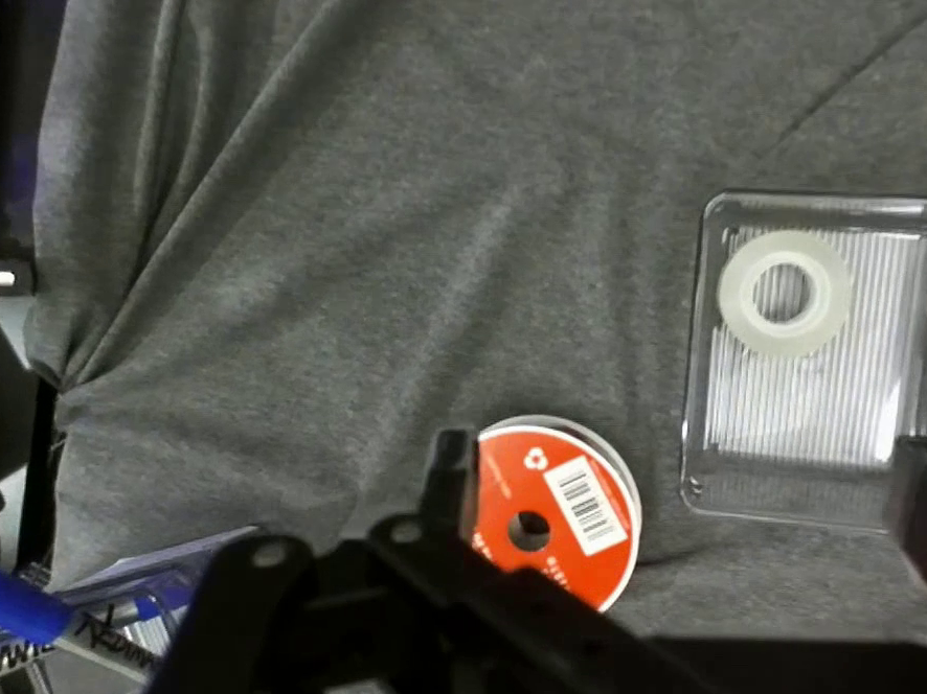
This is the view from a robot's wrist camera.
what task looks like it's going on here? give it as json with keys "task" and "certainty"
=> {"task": "possibly picking up the round item by the gripper, maybe to put it in the clear tray", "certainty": "low"}
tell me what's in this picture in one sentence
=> a dark gripper reaches over a grey cloth toward a spool with a red-orange label, with a pale ring-shaped roll in a clear plastic tray on the right and a blue-capped marker at the lower left.
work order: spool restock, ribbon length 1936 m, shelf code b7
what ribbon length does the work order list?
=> 1936 m
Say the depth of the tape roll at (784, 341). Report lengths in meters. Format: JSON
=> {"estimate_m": 0.347}
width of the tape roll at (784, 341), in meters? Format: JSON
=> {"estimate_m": 0.059}
